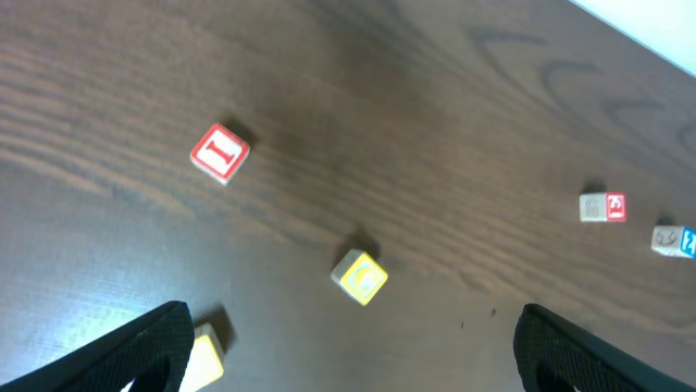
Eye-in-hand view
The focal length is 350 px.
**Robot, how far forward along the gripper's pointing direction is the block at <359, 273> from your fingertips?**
14.8 centimetres

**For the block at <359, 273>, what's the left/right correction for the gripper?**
right 0.7 centimetres

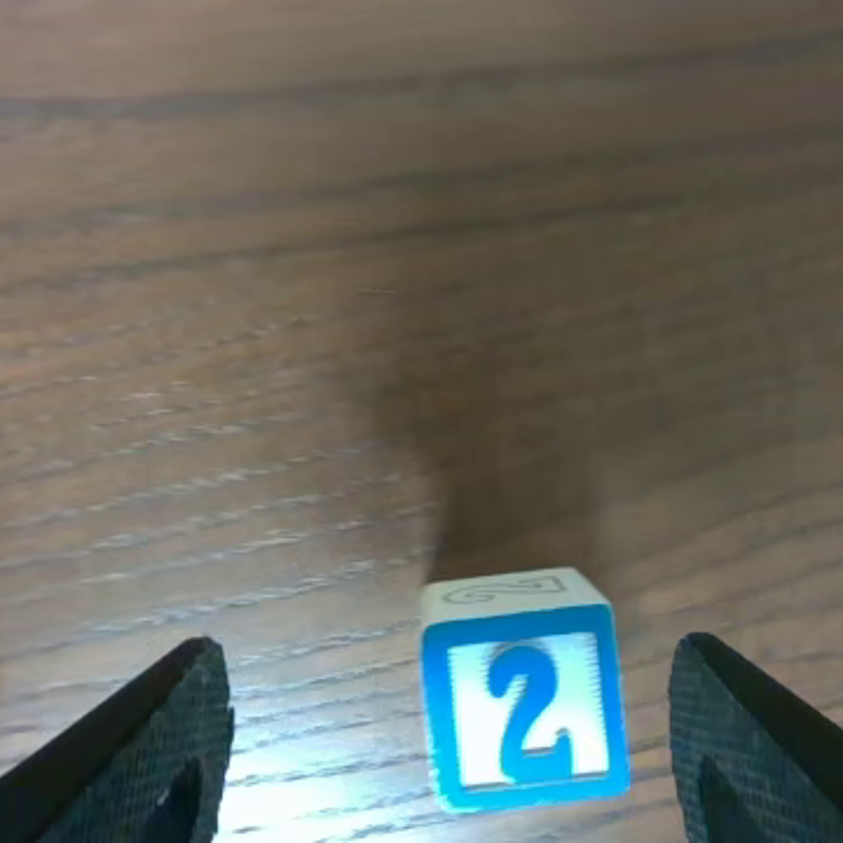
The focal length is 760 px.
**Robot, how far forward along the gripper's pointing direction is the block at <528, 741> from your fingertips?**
0.9 centimetres

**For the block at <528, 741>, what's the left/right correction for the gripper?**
right 1.3 centimetres

